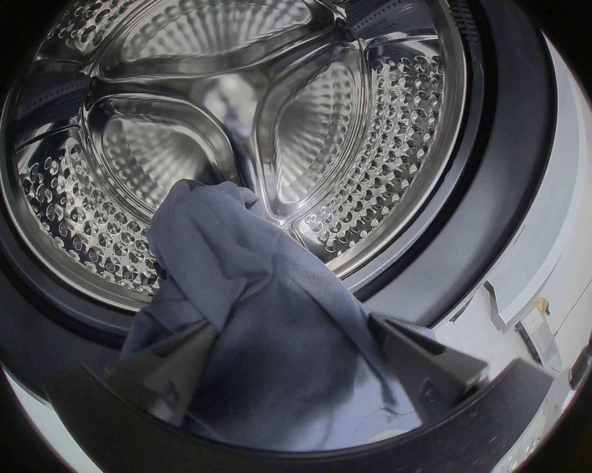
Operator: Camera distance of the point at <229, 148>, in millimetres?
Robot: 212 mm.
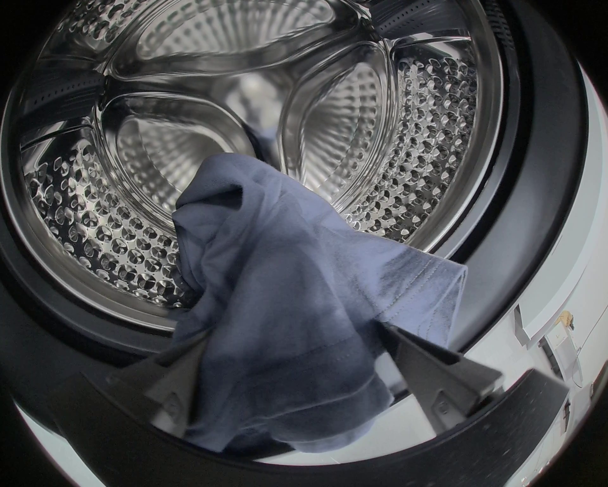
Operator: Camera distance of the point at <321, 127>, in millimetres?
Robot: 229 mm.
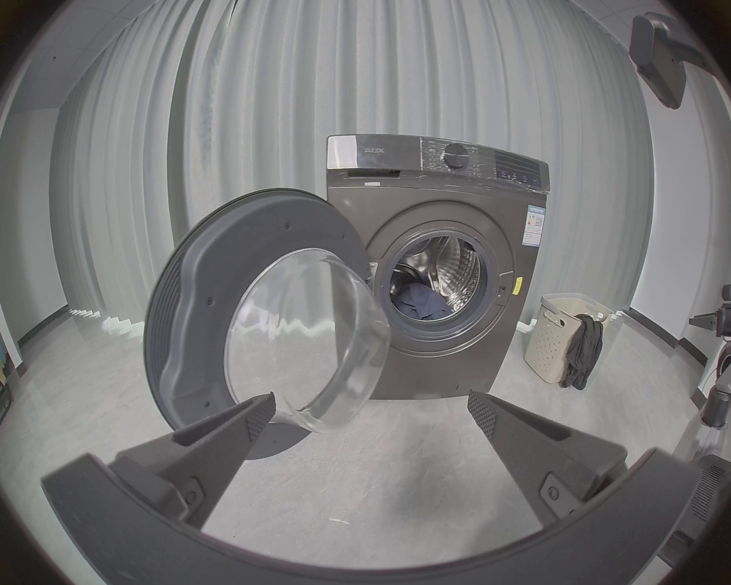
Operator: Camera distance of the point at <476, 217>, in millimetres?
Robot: 459 mm.
